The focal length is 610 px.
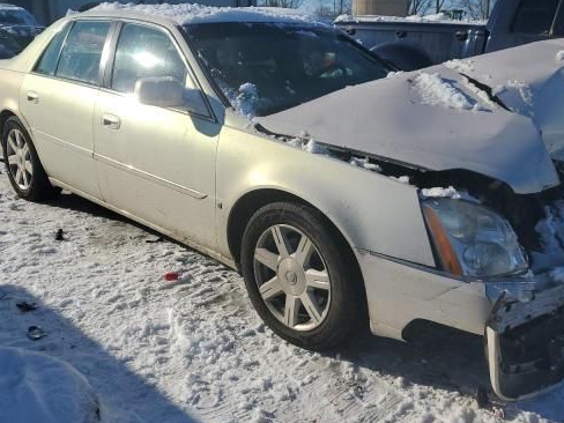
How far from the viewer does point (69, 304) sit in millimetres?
3499

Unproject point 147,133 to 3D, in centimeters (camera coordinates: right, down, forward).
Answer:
(-79, -46, 365)

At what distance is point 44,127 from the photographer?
4630 mm

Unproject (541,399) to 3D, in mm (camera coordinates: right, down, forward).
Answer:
(1145, 829, 2680)

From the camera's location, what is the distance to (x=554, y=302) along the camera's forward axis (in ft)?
8.14

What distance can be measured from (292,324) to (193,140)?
1138 mm

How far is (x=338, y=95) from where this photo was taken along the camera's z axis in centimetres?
321

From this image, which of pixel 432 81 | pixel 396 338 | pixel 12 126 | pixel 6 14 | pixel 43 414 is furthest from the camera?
pixel 6 14

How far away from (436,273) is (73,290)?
2.23m

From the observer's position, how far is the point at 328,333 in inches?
113

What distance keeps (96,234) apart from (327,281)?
93.1 inches

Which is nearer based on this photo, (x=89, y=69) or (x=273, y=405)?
(x=273, y=405)

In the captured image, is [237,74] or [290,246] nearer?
[290,246]

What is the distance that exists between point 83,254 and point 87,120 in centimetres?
90

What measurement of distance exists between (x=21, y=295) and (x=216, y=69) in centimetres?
171

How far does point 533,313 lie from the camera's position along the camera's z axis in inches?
95.6

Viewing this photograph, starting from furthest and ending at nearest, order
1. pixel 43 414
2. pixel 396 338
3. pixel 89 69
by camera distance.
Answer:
pixel 89 69, pixel 396 338, pixel 43 414

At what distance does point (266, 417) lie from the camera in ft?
8.49

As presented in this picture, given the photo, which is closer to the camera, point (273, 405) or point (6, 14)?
point (273, 405)

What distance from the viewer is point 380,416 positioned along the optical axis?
260 cm

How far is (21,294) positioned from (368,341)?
2.01m

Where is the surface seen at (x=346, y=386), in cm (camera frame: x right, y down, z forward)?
(29, 80, 280)

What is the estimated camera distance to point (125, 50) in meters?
4.04
